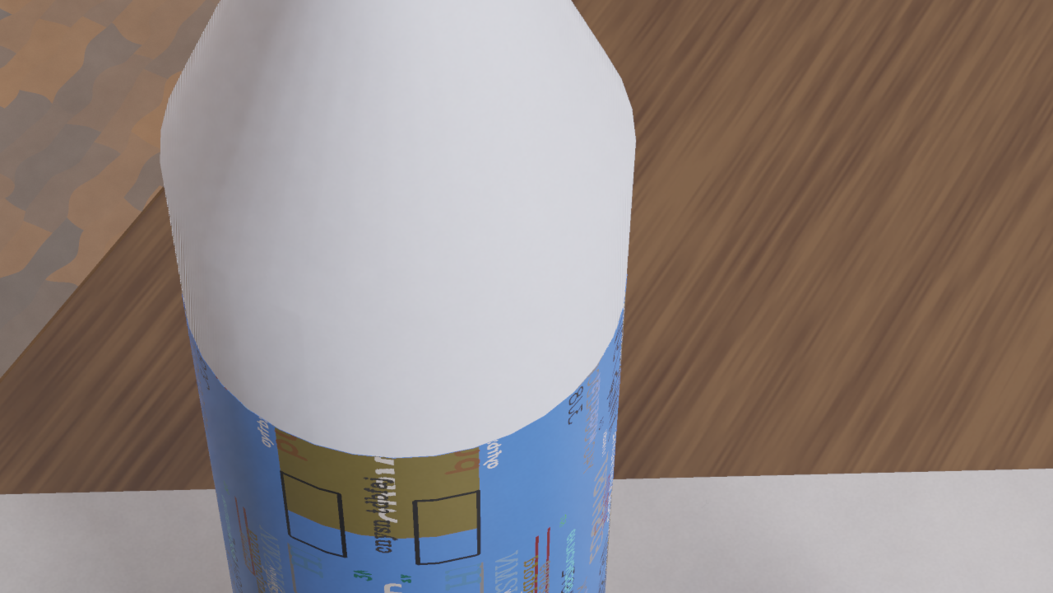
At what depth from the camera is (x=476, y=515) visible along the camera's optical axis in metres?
0.429

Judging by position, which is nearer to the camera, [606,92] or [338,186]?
[338,186]

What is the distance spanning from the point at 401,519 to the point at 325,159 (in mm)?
82

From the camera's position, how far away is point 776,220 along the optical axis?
63.1cm

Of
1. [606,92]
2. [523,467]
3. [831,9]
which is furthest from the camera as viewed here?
[831,9]

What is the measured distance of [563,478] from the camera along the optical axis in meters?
0.437

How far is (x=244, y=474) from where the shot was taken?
17.20 inches

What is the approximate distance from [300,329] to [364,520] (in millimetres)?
53

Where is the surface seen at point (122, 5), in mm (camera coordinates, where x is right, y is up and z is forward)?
(-311, 224, 1940)

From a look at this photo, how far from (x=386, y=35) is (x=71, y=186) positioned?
151.1 centimetres

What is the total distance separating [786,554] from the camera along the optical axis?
1.881 ft

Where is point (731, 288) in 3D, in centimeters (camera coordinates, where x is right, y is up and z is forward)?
(5.0, 0.2, 61.8)

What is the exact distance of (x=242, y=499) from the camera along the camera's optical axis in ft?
1.464

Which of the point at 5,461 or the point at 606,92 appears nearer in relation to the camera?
the point at 606,92

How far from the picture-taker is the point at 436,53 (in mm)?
359

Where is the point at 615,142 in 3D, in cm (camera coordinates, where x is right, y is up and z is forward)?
(1.4, 2.4, 39.4)

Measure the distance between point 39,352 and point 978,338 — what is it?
8.90 inches

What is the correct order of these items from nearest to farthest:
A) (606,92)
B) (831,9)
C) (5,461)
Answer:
1. (606,92)
2. (5,461)
3. (831,9)

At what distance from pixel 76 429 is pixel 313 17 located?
25.6 cm

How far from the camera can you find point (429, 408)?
399 mm

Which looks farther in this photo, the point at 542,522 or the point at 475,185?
the point at 542,522

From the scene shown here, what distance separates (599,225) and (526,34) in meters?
0.037

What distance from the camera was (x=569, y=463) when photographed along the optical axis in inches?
17.13
